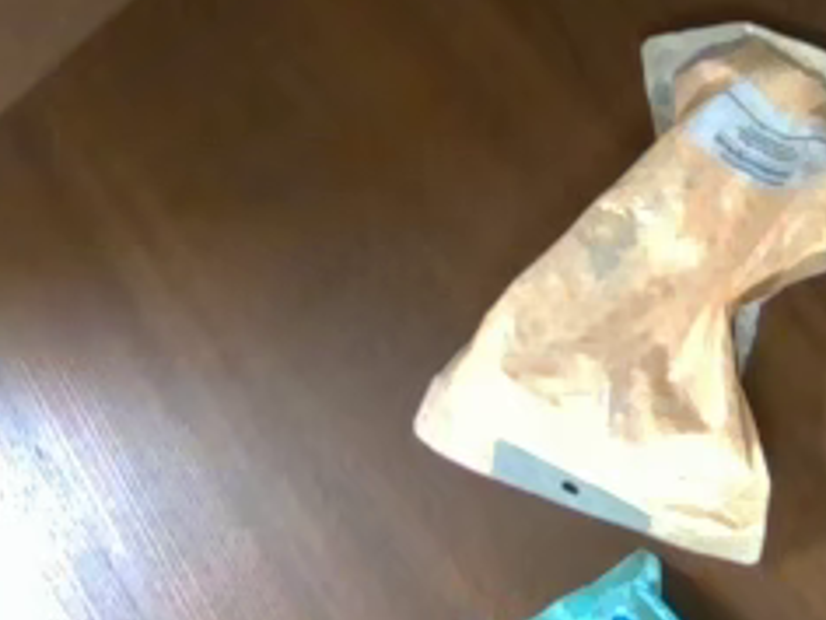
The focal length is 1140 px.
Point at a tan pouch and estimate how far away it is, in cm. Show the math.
Pixel: (582, 404)
Edges: (576, 504), (817, 50)
Apparent size = √((817 − 576)² + (504 − 50)²) = 514 px
True size ≈ 21.3 cm
Distance from the camera = focal length × true size ÷ apparent size = 1140 × 21.3 ÷ 514 = 47.2 cm
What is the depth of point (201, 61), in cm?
55.6
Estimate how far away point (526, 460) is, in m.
0.46
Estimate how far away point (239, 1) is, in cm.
55.9
